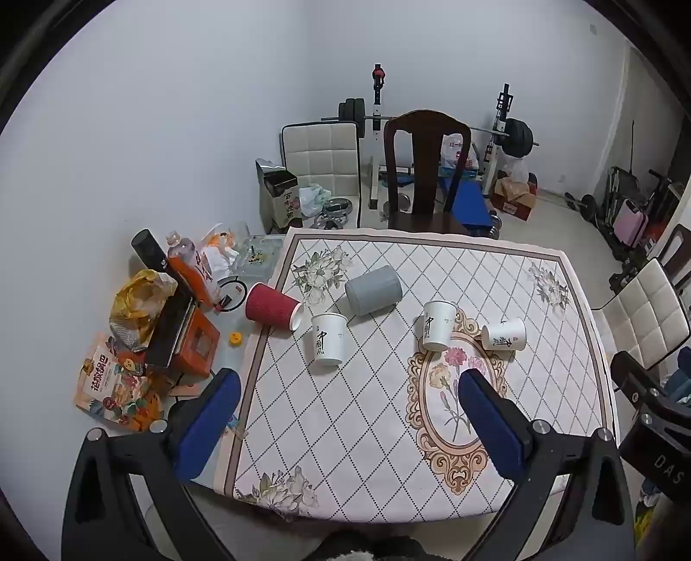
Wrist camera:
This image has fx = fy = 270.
> With the grey cup located at [378, 289] as the goal, is the required motion of the bottle to the left or to the right in the image?
A) left
B) right
B)
> Is the 40 millimeters opening of the gripper too small for the red ribbed paper cup located at [267, 306]?
A) No
B) Yes
B)
> The grey cup located at [378, 289] stays put; if you carried the red ribbed paper cup located at [267, 306] there, would you move it right or left across the image?
A) right
B) left
A)
> Based on the photo, is the grey cup located at [378, 289] narrow enough to grip with fingers that open to 100 millimeters?
A) No
B) Yes
B)
